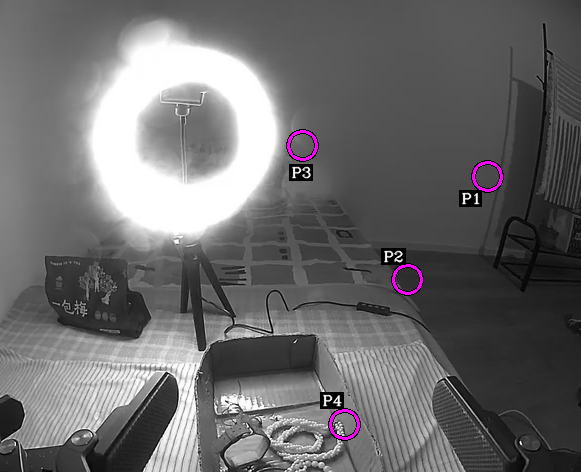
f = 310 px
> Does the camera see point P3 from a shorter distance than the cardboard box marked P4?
No.
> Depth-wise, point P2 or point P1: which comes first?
Point P2.
